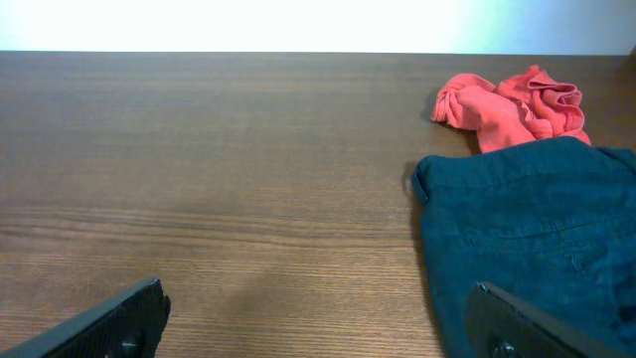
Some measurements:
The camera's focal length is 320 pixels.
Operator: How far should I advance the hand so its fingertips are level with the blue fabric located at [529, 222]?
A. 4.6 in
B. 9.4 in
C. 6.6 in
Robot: C
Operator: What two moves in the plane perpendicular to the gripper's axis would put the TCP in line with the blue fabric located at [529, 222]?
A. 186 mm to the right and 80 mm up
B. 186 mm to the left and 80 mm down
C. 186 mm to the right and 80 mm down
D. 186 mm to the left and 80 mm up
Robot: C
